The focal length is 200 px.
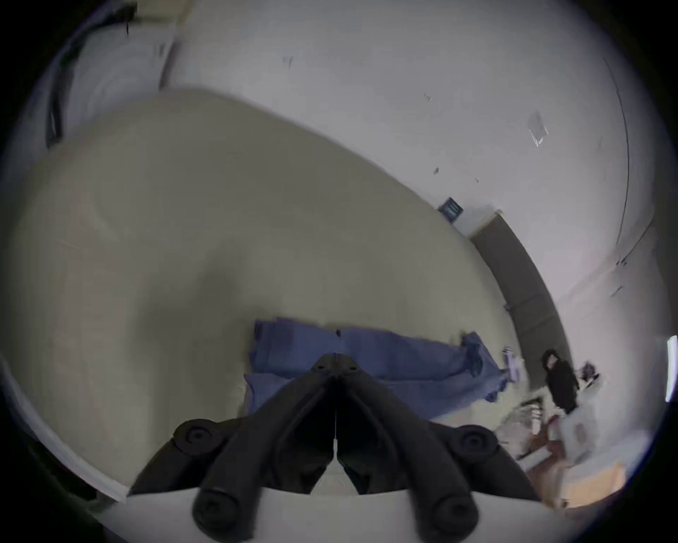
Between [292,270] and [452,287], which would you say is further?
[452,287]

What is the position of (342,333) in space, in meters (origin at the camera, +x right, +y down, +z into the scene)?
(0.003, 0.072, 0.229)

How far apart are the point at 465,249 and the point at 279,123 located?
1.10m

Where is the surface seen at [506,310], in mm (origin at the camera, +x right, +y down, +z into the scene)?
(916, 206, 836)

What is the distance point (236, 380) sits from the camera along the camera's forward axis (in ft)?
0.49

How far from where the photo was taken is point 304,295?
0.807 feet

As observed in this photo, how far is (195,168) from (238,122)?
32.9cm

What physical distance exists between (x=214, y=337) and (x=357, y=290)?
206 mm

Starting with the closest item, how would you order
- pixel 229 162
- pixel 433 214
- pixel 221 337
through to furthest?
pixel 221 337
pixel 229 162
pixel 433 214

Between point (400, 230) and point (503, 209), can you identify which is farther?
point (503, 209)

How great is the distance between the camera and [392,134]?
831 millimetres

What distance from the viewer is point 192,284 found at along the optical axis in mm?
173

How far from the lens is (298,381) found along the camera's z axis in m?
0.08

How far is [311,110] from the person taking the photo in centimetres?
73.2

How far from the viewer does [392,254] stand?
43.3cm

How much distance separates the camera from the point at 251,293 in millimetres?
207

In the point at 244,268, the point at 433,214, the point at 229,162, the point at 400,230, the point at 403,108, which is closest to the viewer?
the point at 244,268

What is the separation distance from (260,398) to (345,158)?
30.85 inches

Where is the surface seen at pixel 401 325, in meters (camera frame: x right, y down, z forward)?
(0.102, 0.088, 0.316)

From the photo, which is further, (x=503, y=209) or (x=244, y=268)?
(x=503, y=209)

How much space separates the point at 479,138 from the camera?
2.544 feet

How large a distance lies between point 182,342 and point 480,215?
1.66m

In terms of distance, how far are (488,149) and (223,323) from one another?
1.42m
